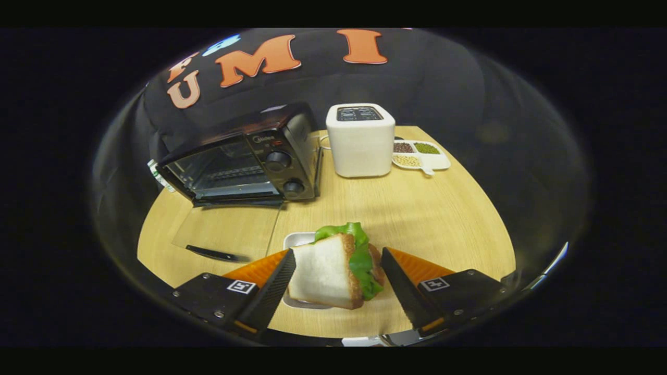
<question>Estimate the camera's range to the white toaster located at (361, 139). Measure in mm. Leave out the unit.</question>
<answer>270</answer>
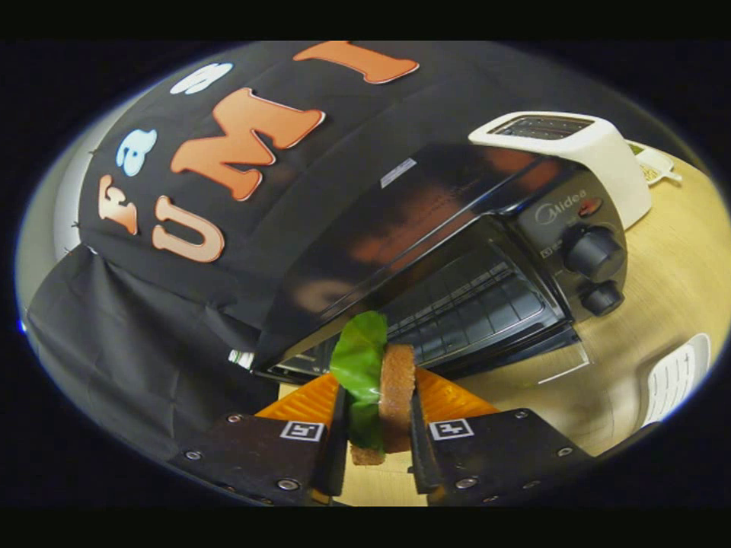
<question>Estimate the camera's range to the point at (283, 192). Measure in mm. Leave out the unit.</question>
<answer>594</answer>
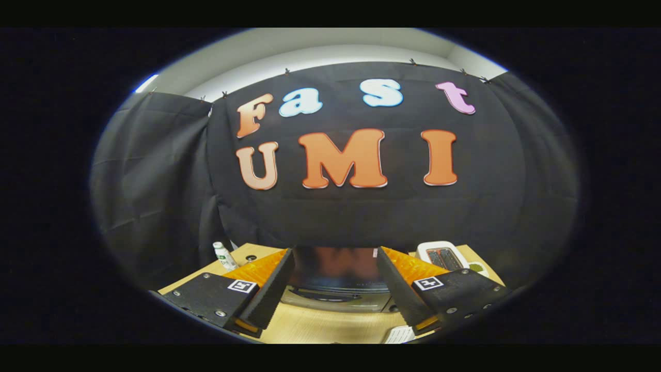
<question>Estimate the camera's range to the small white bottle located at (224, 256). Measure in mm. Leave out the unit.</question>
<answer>509</answer>
